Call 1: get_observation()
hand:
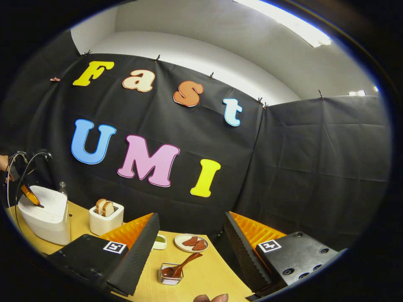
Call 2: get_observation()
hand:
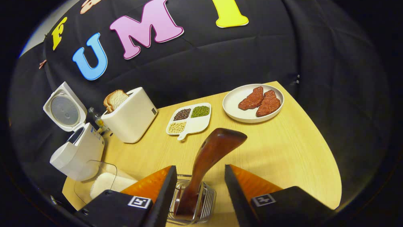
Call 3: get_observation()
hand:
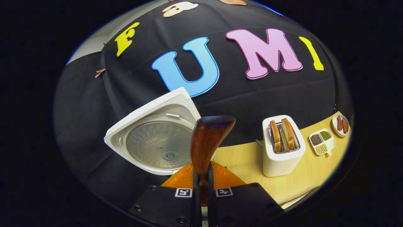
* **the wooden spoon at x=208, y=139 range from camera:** 8 cm
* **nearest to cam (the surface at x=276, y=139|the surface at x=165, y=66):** the surface at x=276, y=139
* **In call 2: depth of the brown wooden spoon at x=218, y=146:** 10 cm
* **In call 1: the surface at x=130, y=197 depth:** 75 cm
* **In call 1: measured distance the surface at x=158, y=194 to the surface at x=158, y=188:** 5 cm
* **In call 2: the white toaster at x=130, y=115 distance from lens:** 43 cm
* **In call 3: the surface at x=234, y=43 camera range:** 34 cm
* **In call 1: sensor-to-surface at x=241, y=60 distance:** 153 cm
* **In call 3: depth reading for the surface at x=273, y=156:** 20 cm
